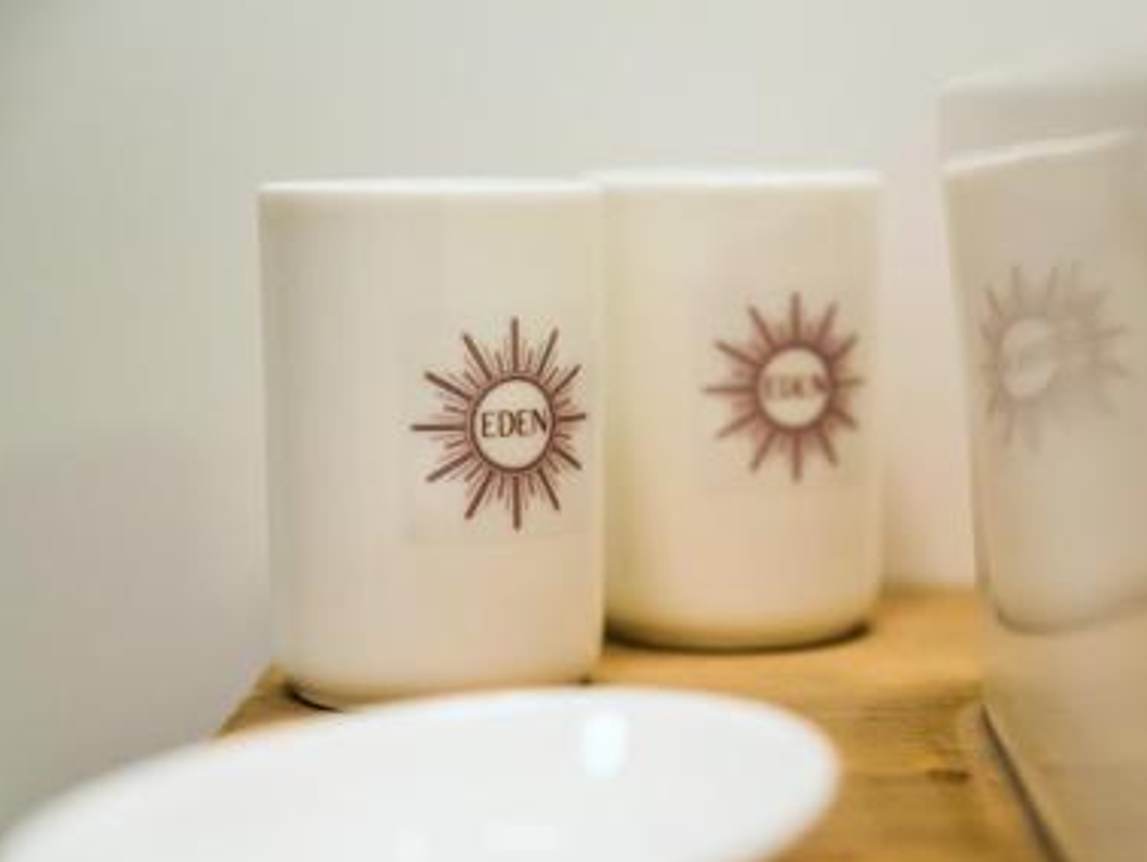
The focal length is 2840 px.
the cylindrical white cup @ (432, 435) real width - 0.064 meters
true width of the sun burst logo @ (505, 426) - 0.040 meters
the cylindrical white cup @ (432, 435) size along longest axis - 0.098 meters
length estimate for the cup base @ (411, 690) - 0.059 meters
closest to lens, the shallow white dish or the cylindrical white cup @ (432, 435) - the shallow white dish
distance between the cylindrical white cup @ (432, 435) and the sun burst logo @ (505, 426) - 0.015 meters
